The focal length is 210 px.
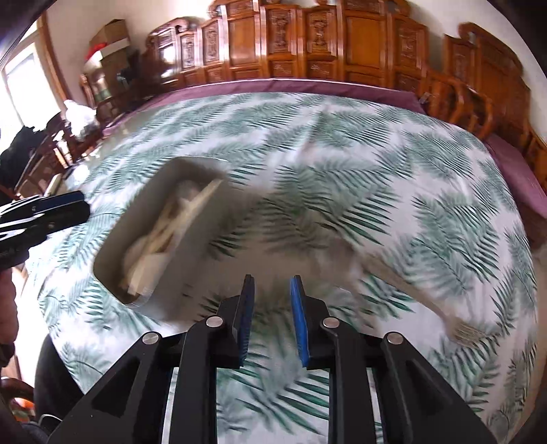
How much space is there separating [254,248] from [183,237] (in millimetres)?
81

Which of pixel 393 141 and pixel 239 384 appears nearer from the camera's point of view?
pixel 239 384

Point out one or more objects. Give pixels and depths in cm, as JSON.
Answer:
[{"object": "tray", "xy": [171, 177], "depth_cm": 28.9}]

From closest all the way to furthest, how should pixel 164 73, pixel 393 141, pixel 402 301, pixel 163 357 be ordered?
pixel 163 357 < pixel 402 301 < pixel 393 141 < pixel 164 73

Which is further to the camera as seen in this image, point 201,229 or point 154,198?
point 154,198

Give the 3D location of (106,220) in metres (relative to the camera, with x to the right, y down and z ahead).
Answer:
(-0.313, -0.020, 0.309)

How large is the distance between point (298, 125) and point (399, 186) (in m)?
0.231

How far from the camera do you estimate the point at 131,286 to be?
0.621ft

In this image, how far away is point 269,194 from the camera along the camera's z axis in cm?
28.1

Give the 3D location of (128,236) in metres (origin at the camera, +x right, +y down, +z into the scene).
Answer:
(-0.198, 0.008, 0.241)

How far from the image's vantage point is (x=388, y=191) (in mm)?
260

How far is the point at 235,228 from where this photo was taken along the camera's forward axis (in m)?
0.256

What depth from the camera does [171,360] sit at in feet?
0.204

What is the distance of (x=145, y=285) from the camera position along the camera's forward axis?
0.194 m

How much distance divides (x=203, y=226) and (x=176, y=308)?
0.098 m

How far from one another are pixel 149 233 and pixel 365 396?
12.15 inches

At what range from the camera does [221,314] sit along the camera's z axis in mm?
85

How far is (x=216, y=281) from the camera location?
21.8 centimetres
